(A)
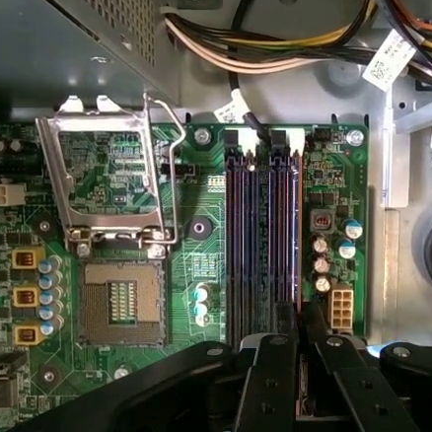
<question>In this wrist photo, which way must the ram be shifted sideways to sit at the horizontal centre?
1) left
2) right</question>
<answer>1)</answer>
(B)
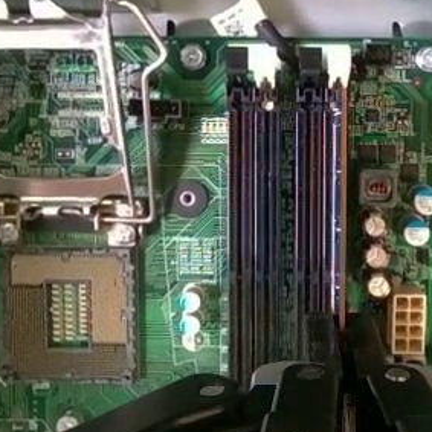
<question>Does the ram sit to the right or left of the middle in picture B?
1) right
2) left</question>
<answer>1)</answer>
